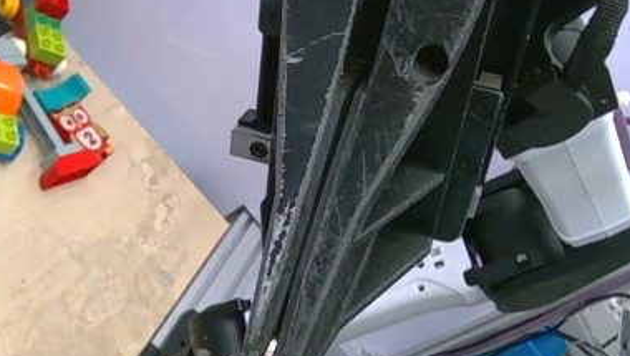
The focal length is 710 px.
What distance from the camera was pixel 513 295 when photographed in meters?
0.52

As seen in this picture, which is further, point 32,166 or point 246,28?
point 246,28

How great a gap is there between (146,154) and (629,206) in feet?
1.87

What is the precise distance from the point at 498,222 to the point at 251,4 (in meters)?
0.41

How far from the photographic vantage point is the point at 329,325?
16.4cm

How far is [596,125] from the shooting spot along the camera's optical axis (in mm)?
389

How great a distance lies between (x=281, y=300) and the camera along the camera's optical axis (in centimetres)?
15.5

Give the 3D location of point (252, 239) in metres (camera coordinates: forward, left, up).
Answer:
(0.925, 0.081, -0.081)

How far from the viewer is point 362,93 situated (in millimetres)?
170

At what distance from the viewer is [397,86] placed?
0.549 feet

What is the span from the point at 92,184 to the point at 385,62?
0.65 metres

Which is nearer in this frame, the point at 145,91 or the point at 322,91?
the point at 322,91

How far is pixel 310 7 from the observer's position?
0.572 ft

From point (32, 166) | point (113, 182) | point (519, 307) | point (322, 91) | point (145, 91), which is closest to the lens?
point (322, 91)

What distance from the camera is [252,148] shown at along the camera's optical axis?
23.2 cm

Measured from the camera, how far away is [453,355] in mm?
916

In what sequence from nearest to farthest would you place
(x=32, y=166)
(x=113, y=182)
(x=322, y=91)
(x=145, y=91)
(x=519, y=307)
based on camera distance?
(x=322, y=91) → (x=519, y=307) → (x=32, y=166) → (x=113, y=182) → (x=145, y=91)

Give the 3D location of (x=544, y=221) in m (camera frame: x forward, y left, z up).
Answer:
(0.509, -0.163, -0.031)

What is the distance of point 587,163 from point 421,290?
19.5cm

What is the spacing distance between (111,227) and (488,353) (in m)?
0.50

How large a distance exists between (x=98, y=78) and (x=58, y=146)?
0.531ft

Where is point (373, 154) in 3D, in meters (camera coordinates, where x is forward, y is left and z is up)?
(0.164, -0.013, 0.005)

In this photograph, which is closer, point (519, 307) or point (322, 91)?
point (322, 91)
